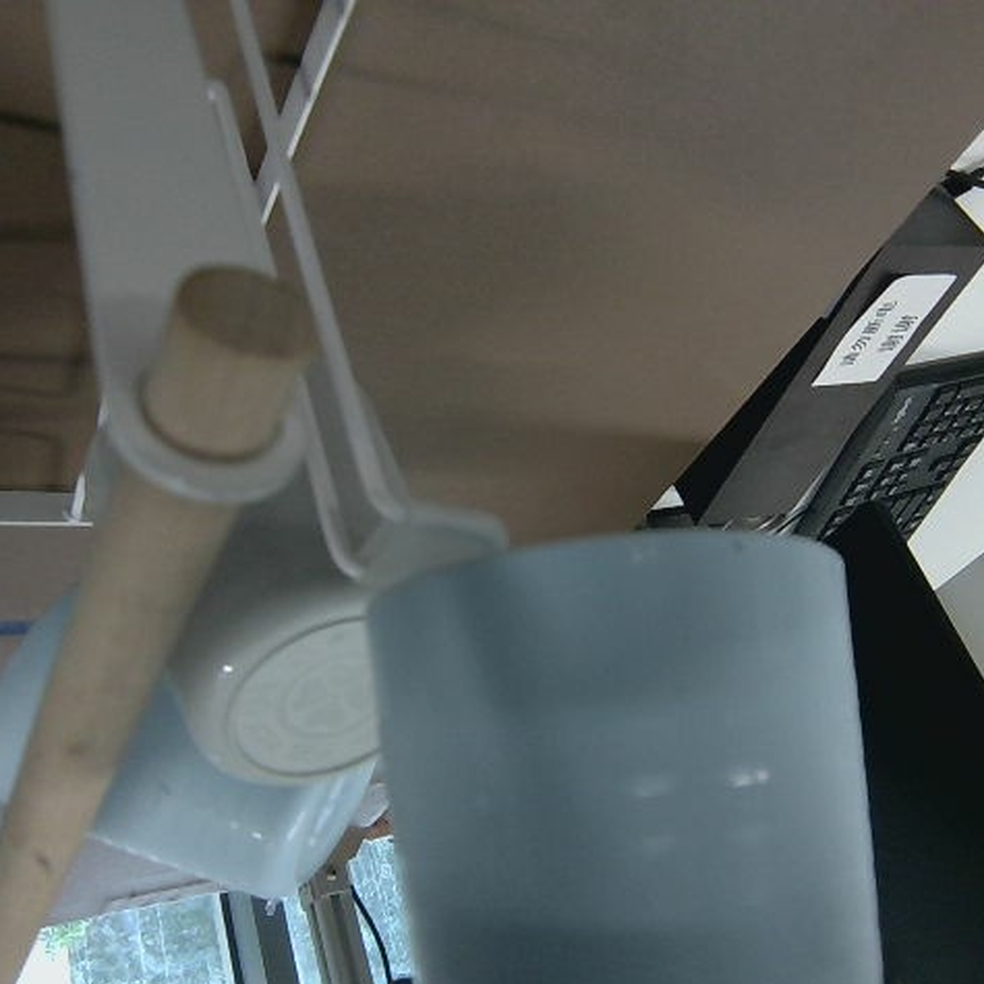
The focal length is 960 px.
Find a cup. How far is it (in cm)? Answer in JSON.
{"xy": [622, 740], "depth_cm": 10.6}
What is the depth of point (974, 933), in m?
0.461
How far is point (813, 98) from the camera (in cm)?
32.2
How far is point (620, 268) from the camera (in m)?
0.354
